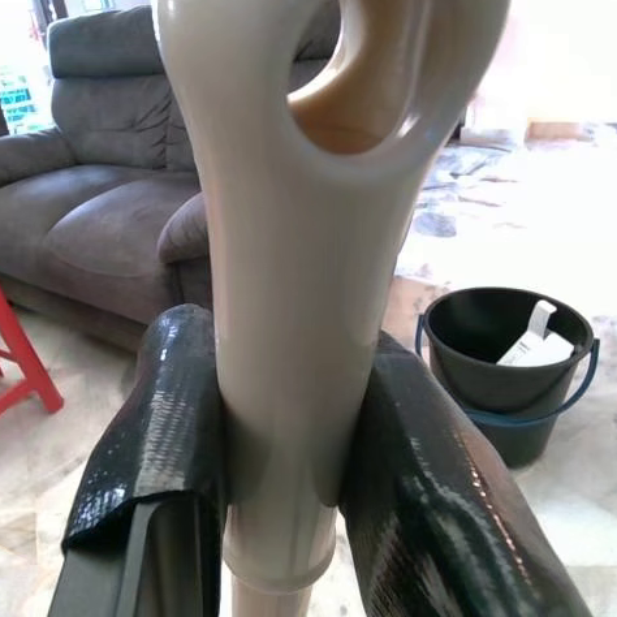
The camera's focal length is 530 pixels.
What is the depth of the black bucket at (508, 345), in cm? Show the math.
True span ≈ 27.8 cm
Opposite edges: (463, 290), (563, 412)
Span in pixels = √((563 − 463)² + (412 − 290)²) = 158 px
Distance from the camera = focal length × true span / span in pixels = 530 × 27.8 / 158 = 93.3 cm
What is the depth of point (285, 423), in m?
0.069
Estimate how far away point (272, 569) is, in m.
0.090
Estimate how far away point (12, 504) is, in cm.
103.6
